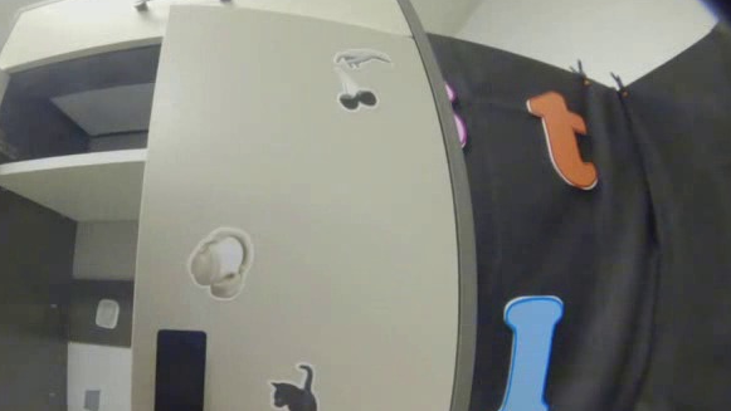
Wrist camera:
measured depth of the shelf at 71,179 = 363 millimeters
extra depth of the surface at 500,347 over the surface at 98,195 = 317 millimeters
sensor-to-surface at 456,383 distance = 311 millimeters
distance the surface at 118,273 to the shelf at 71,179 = 250 millimeters
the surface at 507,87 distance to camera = 915 millimeters
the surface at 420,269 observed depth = 321 millimeters
